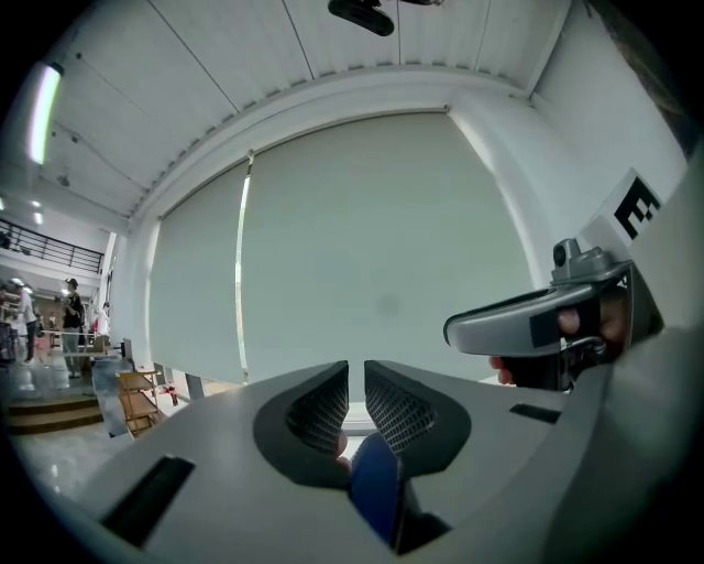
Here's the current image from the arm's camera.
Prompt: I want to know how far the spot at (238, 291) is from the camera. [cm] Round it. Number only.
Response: 93

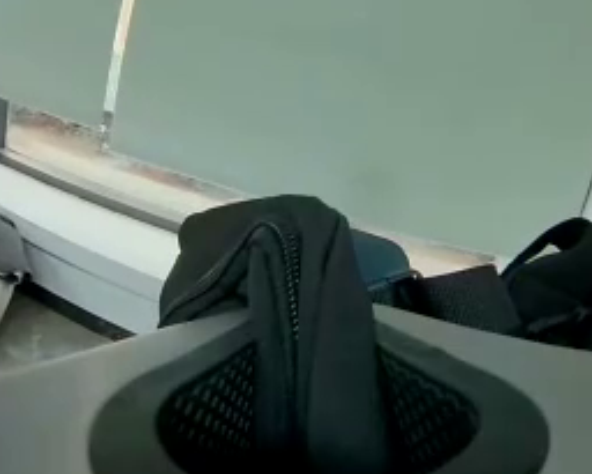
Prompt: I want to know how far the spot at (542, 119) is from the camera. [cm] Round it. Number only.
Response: 93

